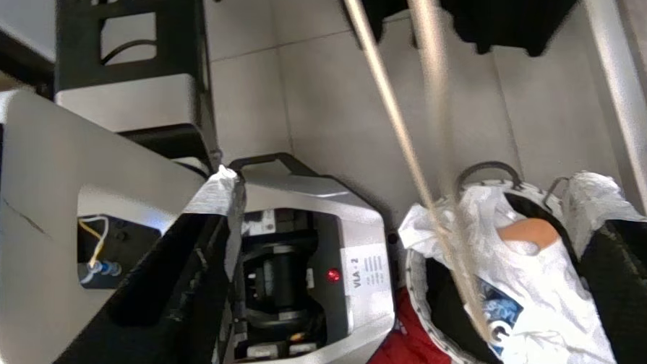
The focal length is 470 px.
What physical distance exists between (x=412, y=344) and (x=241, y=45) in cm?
99.4

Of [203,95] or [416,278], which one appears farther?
[416,278]

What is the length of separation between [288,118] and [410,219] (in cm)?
59.6

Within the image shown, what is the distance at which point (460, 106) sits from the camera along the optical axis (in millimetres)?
1268

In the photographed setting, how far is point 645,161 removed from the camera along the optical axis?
3.335 feet

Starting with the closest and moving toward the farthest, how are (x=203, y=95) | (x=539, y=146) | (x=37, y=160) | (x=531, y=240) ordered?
1. (x=37, y=160)
2. (x=203, y=95)
3. (x=531, y=240)
4. (x=539, y=146)

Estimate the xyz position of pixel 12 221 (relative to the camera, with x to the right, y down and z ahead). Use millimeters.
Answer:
(-144, 19, 233)

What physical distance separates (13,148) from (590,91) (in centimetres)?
129.5

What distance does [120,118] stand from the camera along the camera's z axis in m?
0.481

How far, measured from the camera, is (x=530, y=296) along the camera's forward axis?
816 millimetres

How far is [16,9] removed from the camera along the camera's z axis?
1326 mm

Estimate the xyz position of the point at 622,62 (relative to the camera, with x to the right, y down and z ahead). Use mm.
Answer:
(706, -284, 1058)

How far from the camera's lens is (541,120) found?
120.7 cm

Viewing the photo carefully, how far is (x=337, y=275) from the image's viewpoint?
100.3 cm

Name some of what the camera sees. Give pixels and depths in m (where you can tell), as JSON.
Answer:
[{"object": "wire", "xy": [395, 121]}, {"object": "laundry basket", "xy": [444, 342], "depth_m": 0.847}, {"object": "white T-shirt", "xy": [539, 287], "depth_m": 0.816}]

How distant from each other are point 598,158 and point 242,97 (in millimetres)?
997

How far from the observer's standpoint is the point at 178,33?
50.0 cm

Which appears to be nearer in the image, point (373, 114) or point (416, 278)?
point (416, 278)
